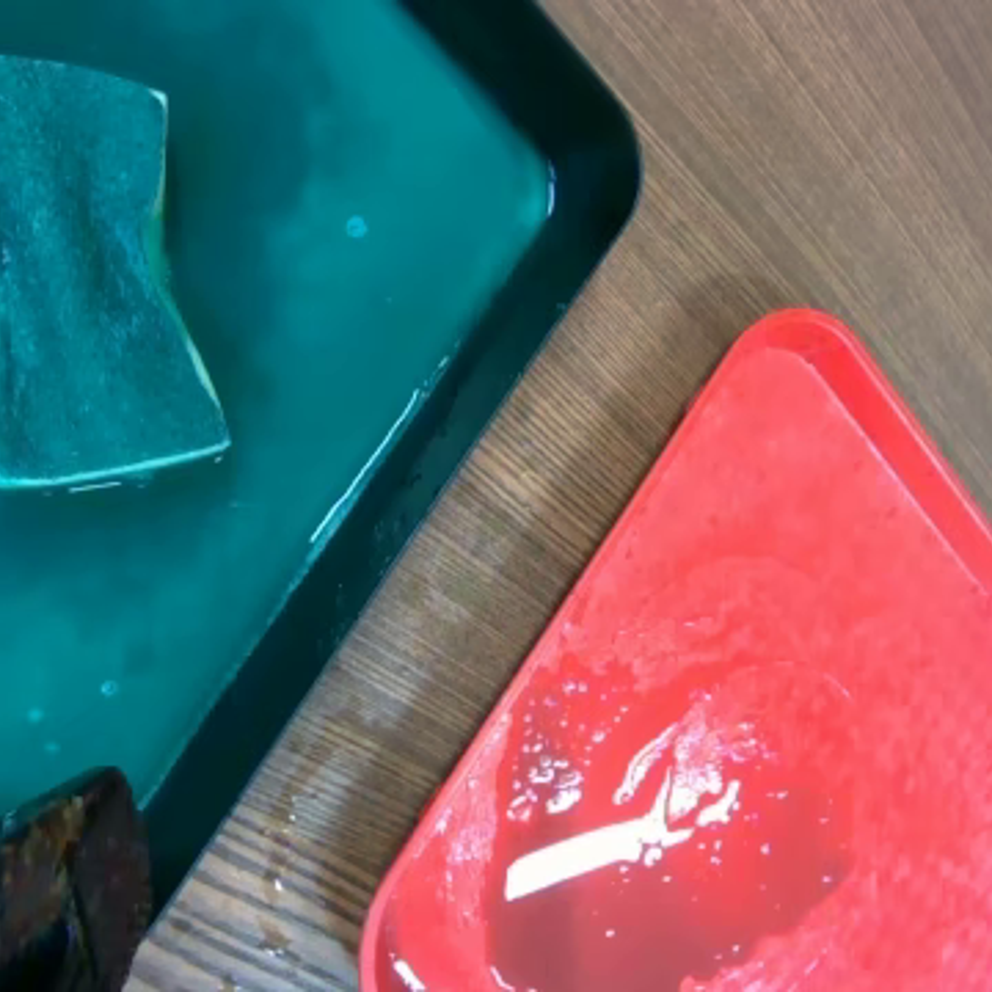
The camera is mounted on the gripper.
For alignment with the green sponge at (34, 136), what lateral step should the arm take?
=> The lateral move that lines the hand up with the green sponge is 11.7 cm to the left.
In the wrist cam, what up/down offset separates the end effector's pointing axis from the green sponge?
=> Seen from the wrist camera, the green sponge sits off the gripper axis vertically, at 5.9 cm up.
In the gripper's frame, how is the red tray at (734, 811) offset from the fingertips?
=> Using the gripper's own axes, the move from the fingertips to the red tray at (734, 811) is 5.8 cm to the right, 20.1 cm down and 19.9 cm forward.
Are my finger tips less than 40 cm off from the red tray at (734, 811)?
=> yes
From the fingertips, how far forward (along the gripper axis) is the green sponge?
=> The gripper's remaining advance to be level with the green sponge is 13.1 cm.
